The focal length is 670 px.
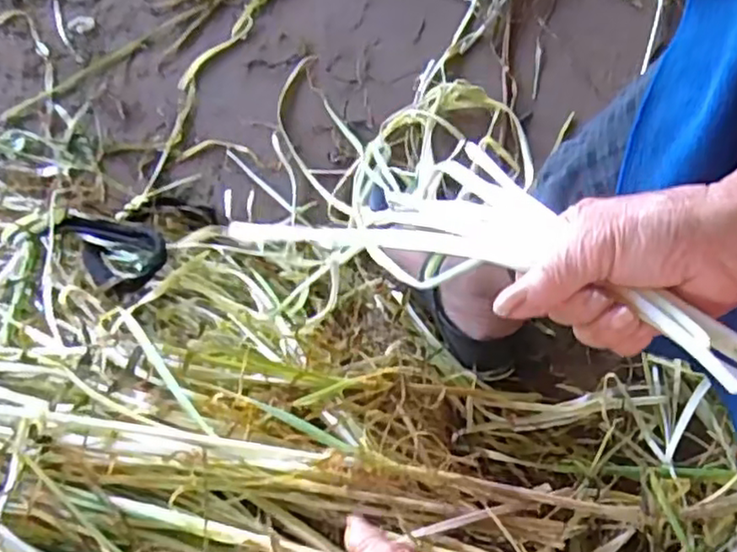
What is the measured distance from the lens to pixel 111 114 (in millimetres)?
821

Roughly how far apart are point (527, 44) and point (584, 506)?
1.719 feet

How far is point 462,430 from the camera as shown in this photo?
556mm

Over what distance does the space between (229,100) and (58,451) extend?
454 millimetres

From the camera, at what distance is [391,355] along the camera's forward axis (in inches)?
22.89

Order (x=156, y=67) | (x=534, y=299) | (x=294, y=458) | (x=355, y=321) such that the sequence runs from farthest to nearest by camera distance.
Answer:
(x=156, y=67) > (x=355, y=321) > (x=294, y=458) > (x=534, y=299)

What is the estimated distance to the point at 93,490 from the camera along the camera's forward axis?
0.441 m

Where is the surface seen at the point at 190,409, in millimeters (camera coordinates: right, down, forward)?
(-112, 91, 470)

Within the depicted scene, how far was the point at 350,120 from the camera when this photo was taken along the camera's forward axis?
29.27 inches

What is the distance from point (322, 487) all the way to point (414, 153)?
0.397 m

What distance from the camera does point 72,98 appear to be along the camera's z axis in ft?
2.745

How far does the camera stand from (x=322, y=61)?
0.793 meters

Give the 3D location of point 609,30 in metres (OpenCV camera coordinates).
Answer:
(0.272, -0.272, 0.736)

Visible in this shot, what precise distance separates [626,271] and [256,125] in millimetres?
568

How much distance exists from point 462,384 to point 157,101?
0.487 metres

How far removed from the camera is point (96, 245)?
26.86 inches

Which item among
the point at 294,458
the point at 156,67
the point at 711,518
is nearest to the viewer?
the point at 294,458

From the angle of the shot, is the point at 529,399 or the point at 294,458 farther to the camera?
the point at 529,399

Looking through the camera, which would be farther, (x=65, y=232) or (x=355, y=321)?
(x=65, y=232)

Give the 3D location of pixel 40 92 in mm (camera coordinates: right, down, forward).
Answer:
(-349, -198, 847)

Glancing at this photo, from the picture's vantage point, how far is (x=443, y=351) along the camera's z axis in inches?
22.50

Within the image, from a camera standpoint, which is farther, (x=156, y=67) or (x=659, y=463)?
(x=156, y=67)

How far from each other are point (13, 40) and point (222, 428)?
0.639 meters
